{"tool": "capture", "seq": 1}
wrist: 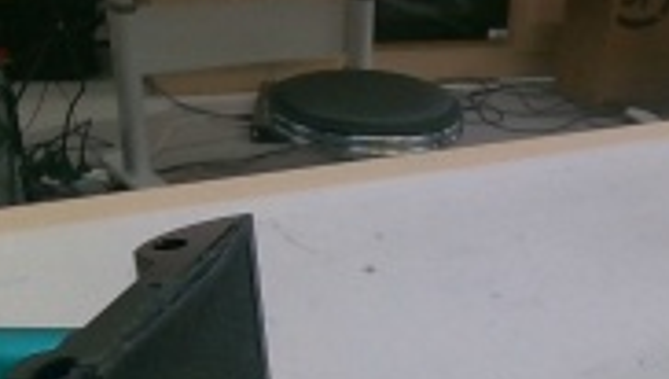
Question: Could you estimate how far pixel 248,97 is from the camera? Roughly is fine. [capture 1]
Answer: Pixel 248,97 sits about 2.7 metres away.

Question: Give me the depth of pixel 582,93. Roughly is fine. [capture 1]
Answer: Roughly 2.8 metres from the viewpoint.

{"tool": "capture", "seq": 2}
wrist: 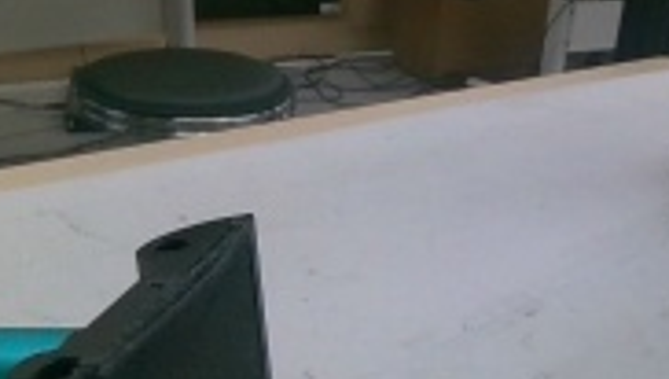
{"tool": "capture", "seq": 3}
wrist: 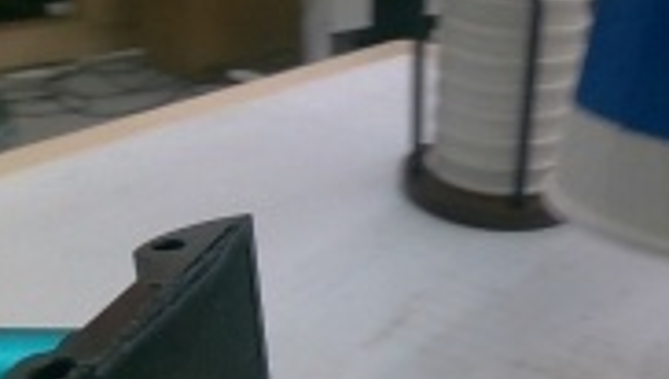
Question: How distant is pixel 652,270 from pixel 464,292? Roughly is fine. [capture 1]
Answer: Estimated: 0.1 metres.

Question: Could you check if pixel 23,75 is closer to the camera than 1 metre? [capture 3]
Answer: No.

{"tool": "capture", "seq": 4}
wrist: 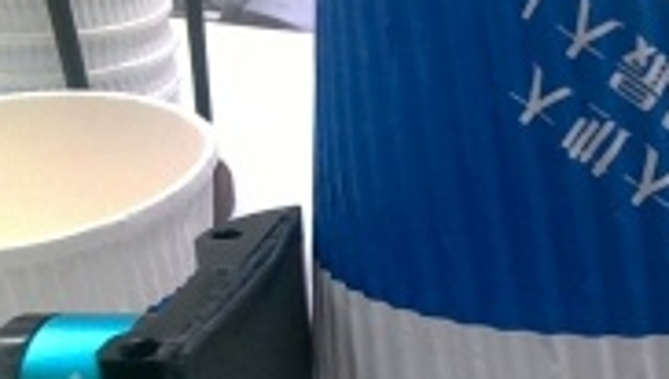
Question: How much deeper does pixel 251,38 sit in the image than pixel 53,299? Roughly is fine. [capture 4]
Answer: Depth difference is 0.4 metres.

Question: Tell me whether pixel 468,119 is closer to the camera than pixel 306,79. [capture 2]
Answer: Yes.

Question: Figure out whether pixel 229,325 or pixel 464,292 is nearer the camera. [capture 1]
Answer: Pixel 229,325, by the look of it.

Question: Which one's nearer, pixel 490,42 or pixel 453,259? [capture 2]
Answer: It looks like pixel 453,259 is nearer.

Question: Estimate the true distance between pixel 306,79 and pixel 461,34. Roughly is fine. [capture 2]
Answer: 0.5 metres or so.

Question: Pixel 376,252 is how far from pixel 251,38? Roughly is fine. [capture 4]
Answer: Around 0.5 metres.

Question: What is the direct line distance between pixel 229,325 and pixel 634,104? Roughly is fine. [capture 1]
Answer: It's about 2.9 metres.

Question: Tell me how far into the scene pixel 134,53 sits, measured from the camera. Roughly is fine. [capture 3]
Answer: Its depth is about 3.1 metres.

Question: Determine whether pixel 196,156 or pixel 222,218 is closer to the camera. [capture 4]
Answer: Pixel 196,156 sits closer.

